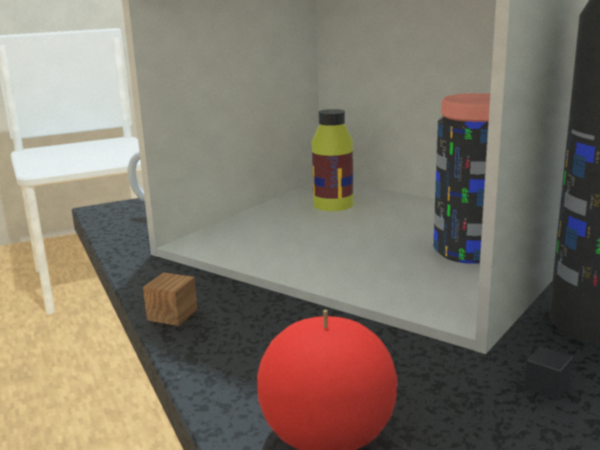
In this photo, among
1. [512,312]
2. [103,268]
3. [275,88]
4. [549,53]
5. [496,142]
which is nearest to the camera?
[496,142]

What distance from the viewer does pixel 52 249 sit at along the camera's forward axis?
2788 mm

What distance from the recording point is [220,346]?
53.0 centimetres

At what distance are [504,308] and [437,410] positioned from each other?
0.117 meters

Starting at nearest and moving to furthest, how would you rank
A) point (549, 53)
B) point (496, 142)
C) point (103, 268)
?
point (496, 142) → point (549, 53) → point (103, 268)

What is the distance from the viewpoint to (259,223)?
764 mm

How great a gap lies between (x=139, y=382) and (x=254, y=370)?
144.2 centimetres

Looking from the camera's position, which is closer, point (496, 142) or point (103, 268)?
point (496, 142)

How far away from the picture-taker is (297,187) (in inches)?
34.73

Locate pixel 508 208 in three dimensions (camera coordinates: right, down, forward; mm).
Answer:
(148, -11, 490)

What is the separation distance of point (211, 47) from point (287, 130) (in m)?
0.166

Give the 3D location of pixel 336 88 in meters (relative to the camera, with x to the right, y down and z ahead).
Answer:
(0.045, -0.171, 0.864)

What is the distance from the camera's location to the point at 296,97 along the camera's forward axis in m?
0.847

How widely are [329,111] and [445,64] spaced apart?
0.453 ft

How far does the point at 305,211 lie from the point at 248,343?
28.7 centimetres

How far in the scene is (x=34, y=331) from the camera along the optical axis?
2.135m

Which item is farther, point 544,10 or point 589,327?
point 589,327

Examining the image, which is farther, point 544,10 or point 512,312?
point 512,312

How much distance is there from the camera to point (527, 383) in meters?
0.460

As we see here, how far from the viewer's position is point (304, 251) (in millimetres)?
681

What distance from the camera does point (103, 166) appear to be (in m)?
2.179

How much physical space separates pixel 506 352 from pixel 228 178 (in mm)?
381

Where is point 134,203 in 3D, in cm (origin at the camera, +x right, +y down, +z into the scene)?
(-20.9, -2.7, 87.3)
